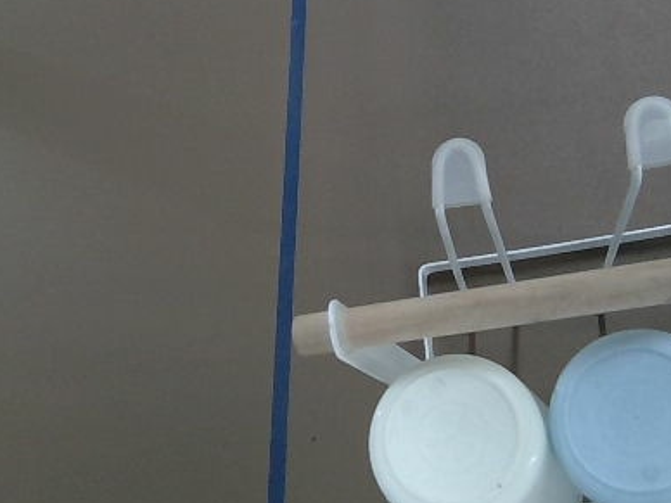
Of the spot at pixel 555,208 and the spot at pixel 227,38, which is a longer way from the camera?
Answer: spot at pixel 227,38
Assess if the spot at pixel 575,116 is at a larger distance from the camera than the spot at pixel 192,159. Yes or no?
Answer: no
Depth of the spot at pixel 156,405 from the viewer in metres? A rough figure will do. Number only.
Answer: 0.47
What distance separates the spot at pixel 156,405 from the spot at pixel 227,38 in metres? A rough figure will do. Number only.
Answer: 0.24
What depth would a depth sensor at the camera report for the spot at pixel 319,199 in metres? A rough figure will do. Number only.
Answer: 0.47
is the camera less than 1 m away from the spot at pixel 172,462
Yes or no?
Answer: yes
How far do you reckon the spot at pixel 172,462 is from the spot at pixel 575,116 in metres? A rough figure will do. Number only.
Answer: 0.30
